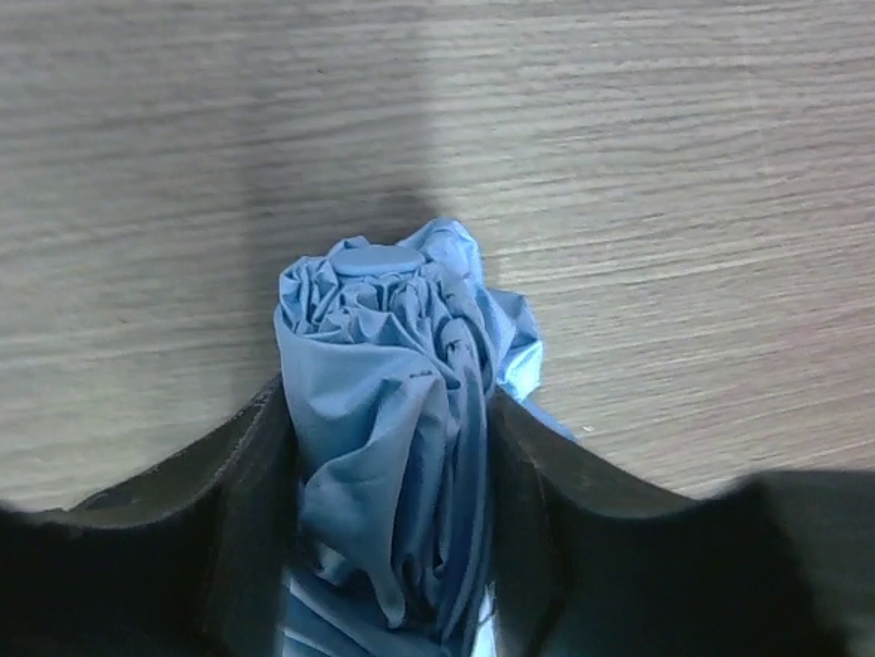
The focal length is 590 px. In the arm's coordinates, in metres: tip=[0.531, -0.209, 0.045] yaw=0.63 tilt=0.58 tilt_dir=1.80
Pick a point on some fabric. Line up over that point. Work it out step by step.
Fabric: at (398, 346)
Spot straight below the gripper: (389, 383)
Error right in the picture ~ -0.005 m
Error up in the picture ~ 0.021 m
Picture right, in the arm's axes = (cos(yaw), sin(yaw)) = (cos(0.63), sin(0.63)) = (0.808, 0.589)
Picture up, in the arm's axes = (-sin(yaw), cos(yaw)) = (-0.589, 0.808)
Move = error right * picture right + error up * picture up = -0.005 * (0.808, 0.589) + 0.021 * (-0.589, 0.808) = (-0.016, 0.014) m
Target = tip + move = (0.531, -0.209) + (-0.016, 0.014) = (0.515, -0.195) m
Length of the move = sqrt((-0.016)**2 + 0.014**2) = 0.021 m
Already lined up (within 0.02 m)? 0.021 >= 0.02, so no
